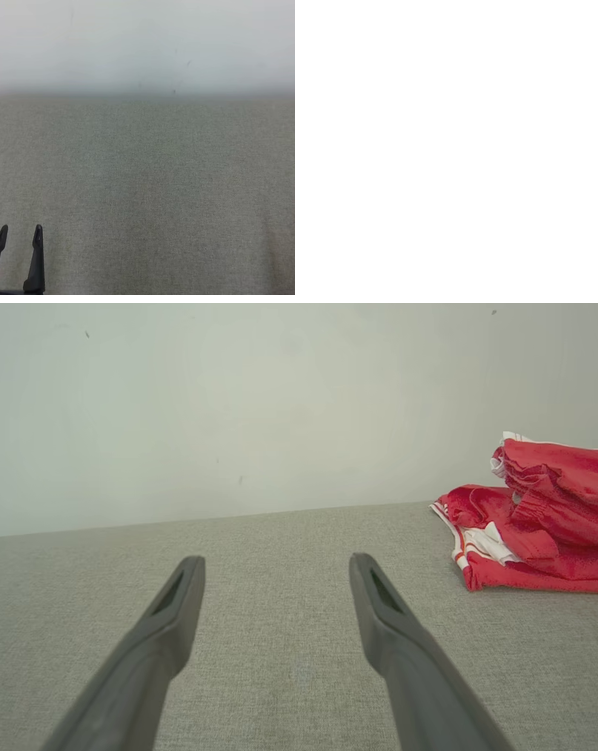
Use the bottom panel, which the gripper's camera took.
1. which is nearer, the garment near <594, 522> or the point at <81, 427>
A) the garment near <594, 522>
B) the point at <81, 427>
A
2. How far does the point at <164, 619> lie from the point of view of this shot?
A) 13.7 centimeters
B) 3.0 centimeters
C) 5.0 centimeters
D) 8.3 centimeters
D
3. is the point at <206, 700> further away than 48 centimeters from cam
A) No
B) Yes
A
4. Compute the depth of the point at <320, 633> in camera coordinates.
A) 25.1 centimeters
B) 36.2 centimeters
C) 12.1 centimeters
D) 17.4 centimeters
A
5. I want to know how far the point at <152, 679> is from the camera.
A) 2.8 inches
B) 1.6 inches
A
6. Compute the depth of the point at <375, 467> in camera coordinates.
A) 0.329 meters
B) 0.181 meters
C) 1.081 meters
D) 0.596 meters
D
